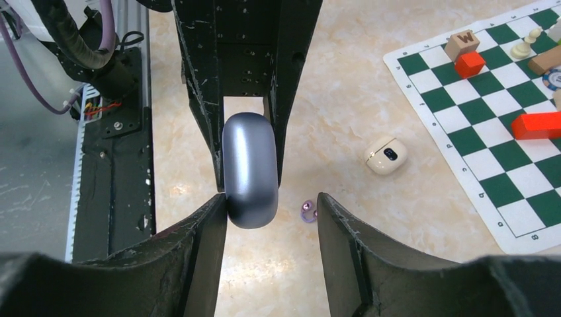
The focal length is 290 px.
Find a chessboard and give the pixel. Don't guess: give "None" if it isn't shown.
490,152

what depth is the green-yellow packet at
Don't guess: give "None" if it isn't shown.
None

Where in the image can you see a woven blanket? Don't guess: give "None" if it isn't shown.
None

